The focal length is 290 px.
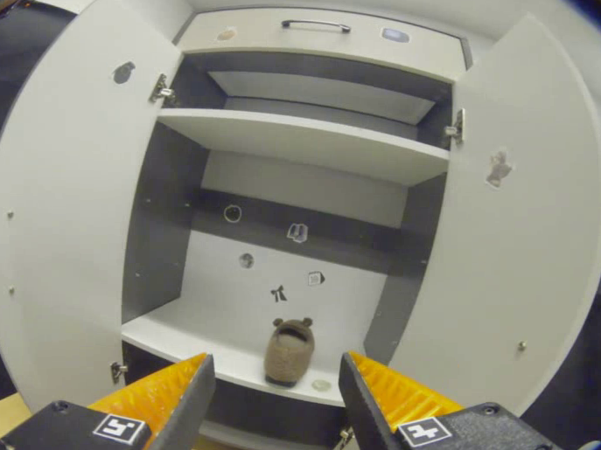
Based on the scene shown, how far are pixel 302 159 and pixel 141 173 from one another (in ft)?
1.15

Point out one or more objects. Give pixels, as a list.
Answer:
- top drawer (319, 37)

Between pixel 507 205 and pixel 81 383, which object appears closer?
pixel 507 205

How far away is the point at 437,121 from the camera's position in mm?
447

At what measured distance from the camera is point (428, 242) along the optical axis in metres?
0.42

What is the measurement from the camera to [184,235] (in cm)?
65.4

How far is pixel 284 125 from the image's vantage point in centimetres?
41.0

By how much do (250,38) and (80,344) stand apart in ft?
2.15

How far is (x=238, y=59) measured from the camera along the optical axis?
0.45 metres

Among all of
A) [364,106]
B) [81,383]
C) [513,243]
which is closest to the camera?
[513,243]

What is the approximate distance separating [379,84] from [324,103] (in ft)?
0.65

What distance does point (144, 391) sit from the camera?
85 mm

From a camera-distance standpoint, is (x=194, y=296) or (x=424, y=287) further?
(x=194, y=296)

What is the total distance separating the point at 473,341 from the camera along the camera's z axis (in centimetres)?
19.0

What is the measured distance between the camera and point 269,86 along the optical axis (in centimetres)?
59.1

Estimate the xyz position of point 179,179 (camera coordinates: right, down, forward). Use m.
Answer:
(-0.269, -0.121, 0.582)

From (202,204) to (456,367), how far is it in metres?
0.67

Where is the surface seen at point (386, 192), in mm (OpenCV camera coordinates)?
(206, -91, 648)
